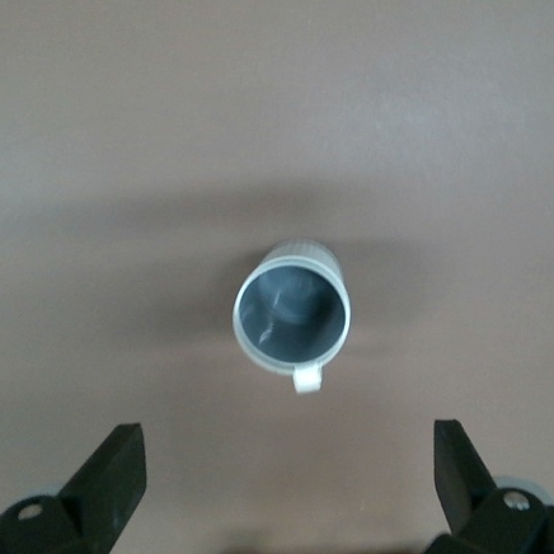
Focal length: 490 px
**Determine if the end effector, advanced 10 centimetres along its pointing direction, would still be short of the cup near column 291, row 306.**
yes

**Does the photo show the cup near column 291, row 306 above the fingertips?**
yes

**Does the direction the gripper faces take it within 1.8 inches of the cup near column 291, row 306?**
yes

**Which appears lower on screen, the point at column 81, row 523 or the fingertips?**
the point at column 81, row 523

